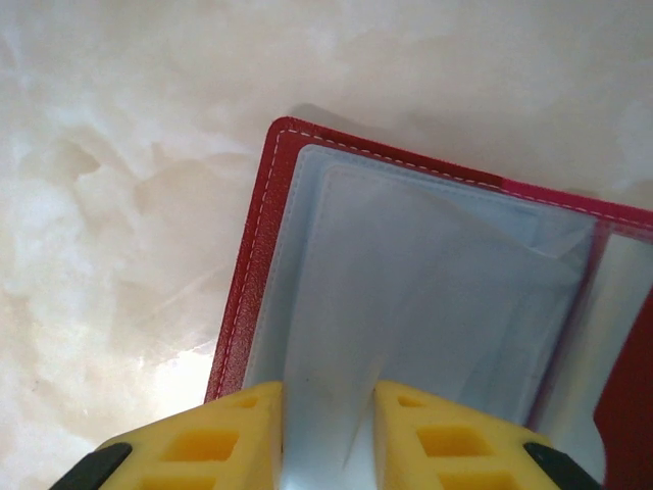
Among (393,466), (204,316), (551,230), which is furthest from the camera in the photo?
(204,316)

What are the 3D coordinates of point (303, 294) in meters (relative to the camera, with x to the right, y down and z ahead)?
(-0.005, 0.010, 0.093)

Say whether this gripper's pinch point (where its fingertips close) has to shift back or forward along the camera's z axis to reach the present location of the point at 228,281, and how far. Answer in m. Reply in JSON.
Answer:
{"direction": "forward", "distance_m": 0.017}

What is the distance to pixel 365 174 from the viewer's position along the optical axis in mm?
89

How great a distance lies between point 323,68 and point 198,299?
2.76 inches

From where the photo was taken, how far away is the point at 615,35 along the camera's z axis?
92 mm

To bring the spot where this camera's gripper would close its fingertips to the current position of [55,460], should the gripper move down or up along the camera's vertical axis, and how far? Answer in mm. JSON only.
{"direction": "down", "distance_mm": 31}

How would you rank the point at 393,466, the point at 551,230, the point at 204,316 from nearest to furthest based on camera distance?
1. the point at 393,466
2. the point at 551,230
3. the point at 204,316

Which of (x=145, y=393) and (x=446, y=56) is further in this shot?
(x=145, y=393)

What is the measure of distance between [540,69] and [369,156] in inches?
1.85

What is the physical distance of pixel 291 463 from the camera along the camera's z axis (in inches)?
3.72

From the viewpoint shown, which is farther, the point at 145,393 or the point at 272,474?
the point at 145,393

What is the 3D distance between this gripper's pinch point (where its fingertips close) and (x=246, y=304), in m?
0.031

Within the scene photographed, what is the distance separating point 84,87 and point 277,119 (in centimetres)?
5.5

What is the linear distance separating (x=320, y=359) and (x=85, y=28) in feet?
0.350

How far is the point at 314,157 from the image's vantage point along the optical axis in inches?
3.65

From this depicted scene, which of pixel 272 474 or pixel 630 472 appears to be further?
pixel 630 472

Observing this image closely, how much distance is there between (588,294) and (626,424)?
3.5cm

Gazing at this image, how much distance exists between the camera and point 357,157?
9.1 centimetres

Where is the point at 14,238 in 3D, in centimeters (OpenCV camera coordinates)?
(-9.2, -0.3, 11.7)

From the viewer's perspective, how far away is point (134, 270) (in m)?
0.114

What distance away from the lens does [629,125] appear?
95 millimetres

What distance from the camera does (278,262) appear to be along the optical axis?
9.6 cm

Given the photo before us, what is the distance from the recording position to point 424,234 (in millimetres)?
89

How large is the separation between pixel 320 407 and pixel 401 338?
0.025 m

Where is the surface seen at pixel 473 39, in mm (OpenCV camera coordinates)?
(36, -51, 96)

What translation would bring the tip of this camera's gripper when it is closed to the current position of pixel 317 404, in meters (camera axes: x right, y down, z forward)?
(-0.003, 0.001, 0.001)
